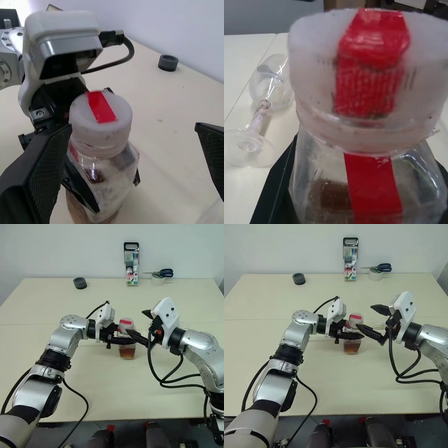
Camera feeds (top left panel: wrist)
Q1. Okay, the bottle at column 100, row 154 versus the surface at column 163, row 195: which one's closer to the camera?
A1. The bottle at column 100, row 154, by the look of it.

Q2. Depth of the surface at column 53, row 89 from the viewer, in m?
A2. Roughly 0.159 metres.

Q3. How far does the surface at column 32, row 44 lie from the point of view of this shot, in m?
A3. Maybe 0.115 metres.

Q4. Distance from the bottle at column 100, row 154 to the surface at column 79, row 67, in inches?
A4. Around 2.9 inches.

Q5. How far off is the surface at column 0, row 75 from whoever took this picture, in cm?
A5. The camera is 20.5 centimetres from the surface at column 0, row 75.

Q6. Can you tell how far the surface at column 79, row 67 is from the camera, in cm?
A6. Approximately 15.1 centimetres.

